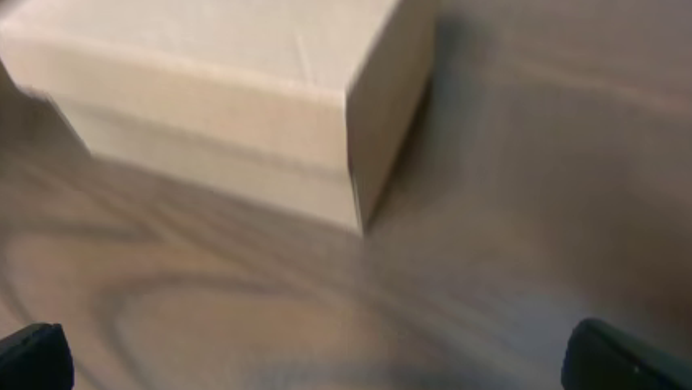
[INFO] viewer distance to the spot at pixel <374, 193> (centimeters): 27.2
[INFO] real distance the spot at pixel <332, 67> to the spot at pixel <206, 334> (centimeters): 14.5
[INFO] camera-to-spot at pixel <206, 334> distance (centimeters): 25.8
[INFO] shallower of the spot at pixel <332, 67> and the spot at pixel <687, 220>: spot at pixel <332, 67>
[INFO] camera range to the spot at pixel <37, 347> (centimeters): 8.4
